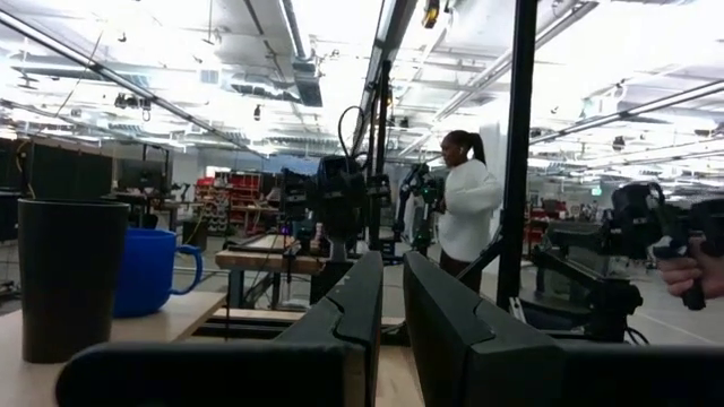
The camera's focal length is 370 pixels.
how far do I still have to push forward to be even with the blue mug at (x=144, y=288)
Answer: 259 millimeters
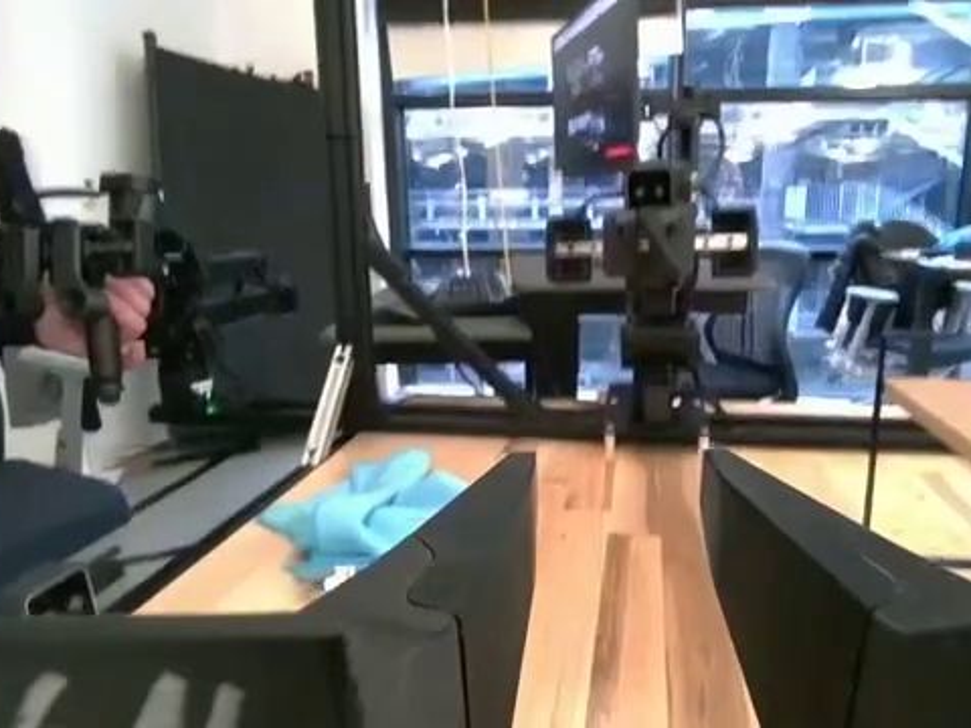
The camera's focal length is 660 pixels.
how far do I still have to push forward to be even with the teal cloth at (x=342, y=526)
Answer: 317 millimeters
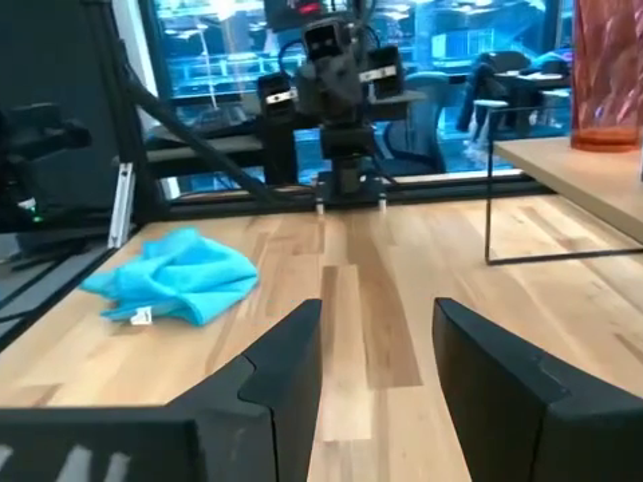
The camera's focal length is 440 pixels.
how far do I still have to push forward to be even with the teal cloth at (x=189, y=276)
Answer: 347 millimeters
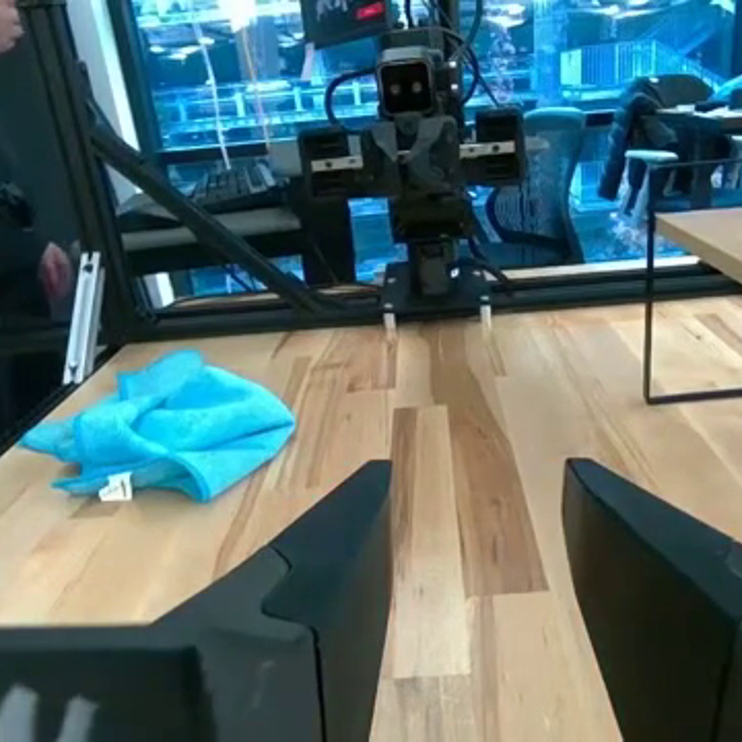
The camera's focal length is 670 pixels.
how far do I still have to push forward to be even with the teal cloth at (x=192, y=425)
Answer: 347 millimeters
